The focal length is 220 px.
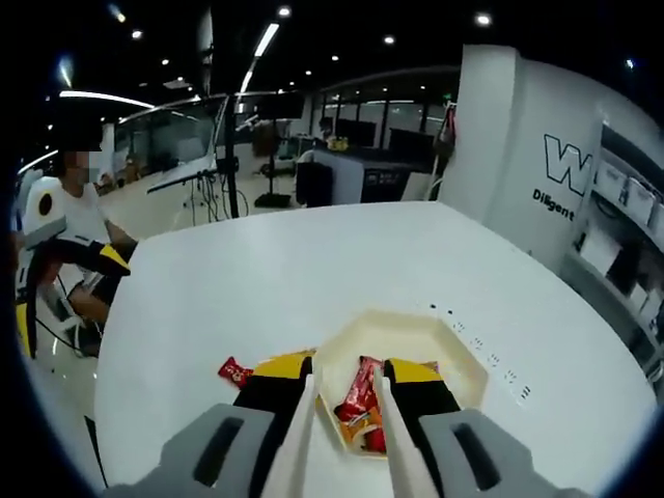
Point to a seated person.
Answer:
(78, 224)

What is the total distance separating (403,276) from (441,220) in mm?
438

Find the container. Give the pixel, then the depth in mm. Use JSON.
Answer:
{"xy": [457, 353], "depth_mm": 254}

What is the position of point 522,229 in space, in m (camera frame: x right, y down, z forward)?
(1.931, -0.322, 1.795)

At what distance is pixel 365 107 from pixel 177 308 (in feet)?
16.312

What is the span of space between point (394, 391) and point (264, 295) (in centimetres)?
30.7

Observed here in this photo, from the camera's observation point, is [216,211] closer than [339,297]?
No

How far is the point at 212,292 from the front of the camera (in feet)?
1.075

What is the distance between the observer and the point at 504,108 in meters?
1.381

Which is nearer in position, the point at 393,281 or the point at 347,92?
the point at 393,281

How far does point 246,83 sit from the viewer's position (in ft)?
11.298

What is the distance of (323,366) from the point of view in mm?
234

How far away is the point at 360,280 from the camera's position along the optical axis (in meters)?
0.406

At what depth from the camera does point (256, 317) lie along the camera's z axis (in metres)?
0.300

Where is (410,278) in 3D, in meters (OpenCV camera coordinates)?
(0.132, 0.039, 0.426)

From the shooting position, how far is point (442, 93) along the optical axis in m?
2.487

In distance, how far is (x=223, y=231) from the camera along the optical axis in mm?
504

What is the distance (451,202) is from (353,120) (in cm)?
161.8

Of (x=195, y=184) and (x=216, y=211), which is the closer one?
(x=216, y=211)

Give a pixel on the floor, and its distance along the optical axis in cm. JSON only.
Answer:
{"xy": [169, 212], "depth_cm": 236.9}
